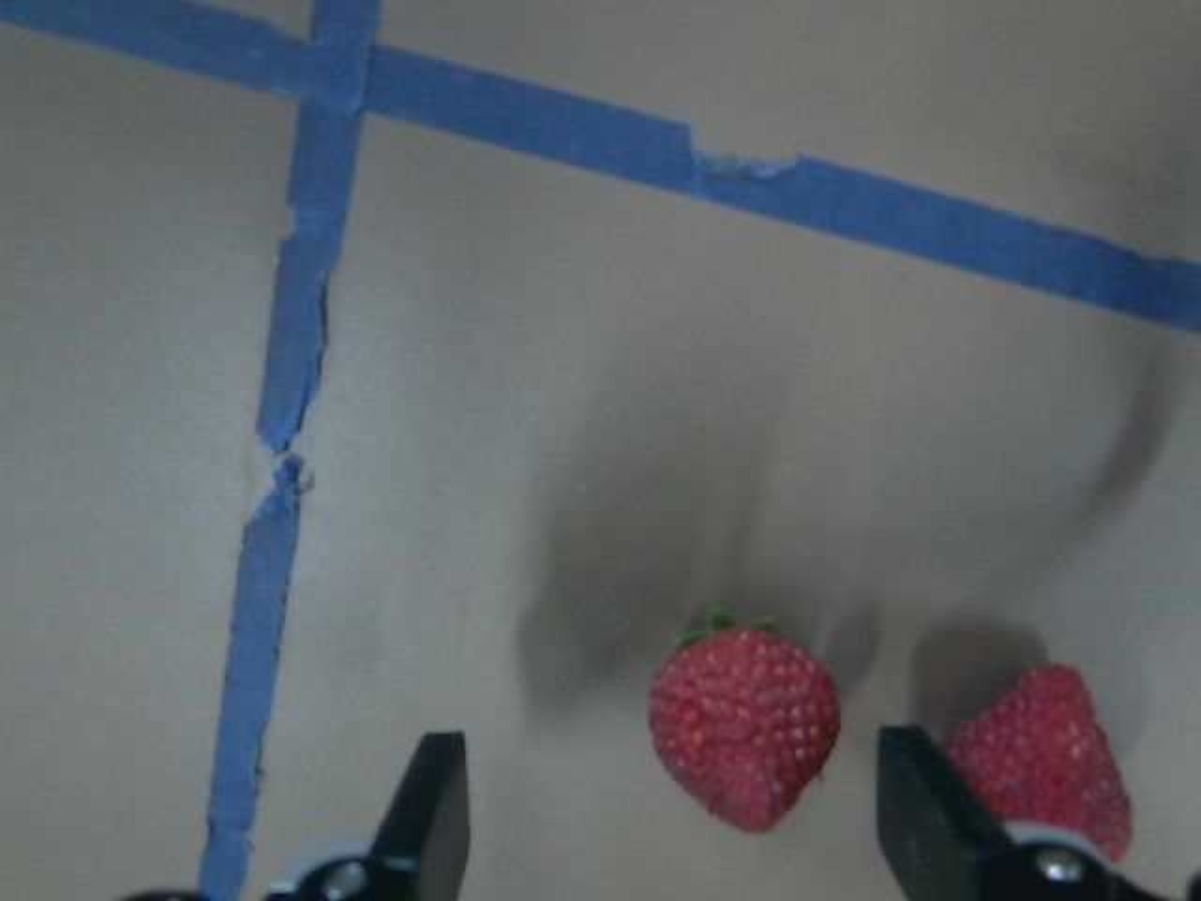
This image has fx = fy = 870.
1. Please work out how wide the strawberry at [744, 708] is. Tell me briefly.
2.8 cm
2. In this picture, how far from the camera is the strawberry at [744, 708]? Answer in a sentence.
That's 13.5 cm.
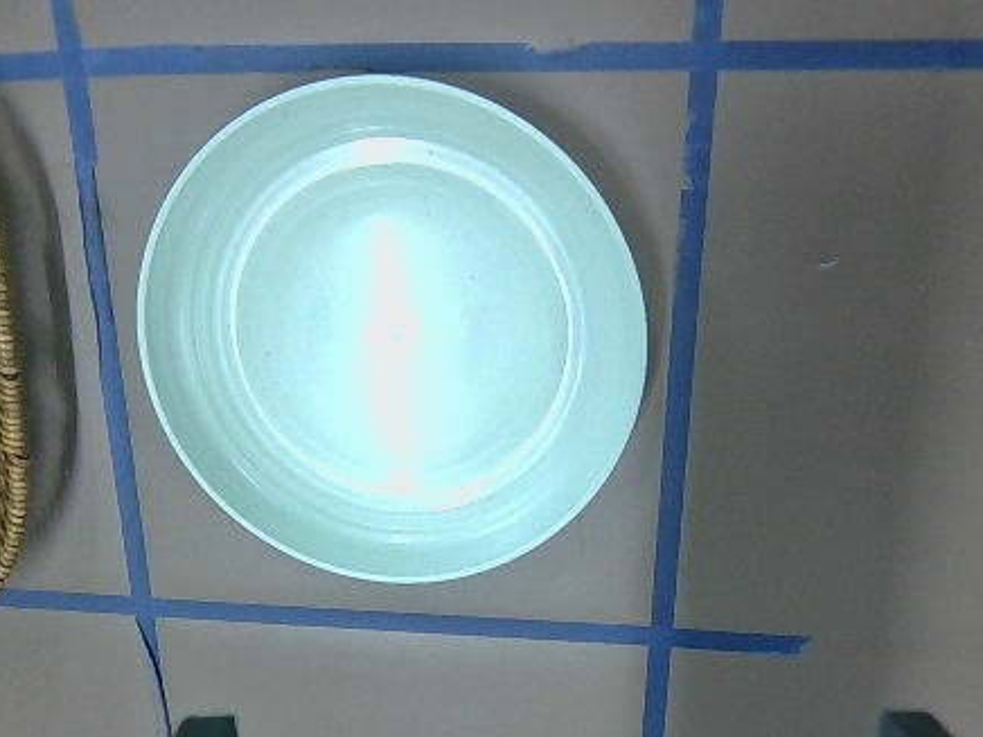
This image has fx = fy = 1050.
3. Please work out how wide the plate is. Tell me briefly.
19.6 cm
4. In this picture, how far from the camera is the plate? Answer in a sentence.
That's 41.4 cm.
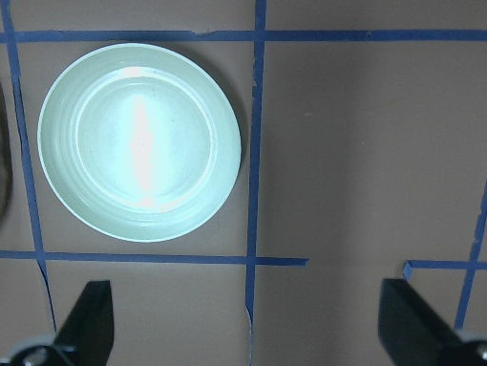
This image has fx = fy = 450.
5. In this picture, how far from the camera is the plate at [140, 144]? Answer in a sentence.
That's 44.7 cm.
